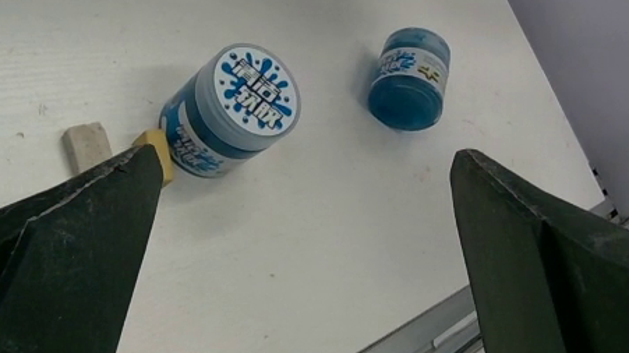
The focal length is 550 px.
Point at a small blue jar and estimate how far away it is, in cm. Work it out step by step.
Position in the image: (406, 98)
Edge pixels: (400, 128), (420, 28)
Apparent size = sqrt((420 - 400)^2 + (128 - 28)^2) = 102 px
Physical size: about 9.1 cm
Depth = focal length * physical size / apparent size = 550 * 9.1 / 102 = 49.1 cm
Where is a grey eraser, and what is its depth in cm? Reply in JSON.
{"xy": [87, 147], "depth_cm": 30.8}
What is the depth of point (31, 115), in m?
0.307
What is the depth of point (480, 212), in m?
0.122
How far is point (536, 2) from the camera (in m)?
0.816
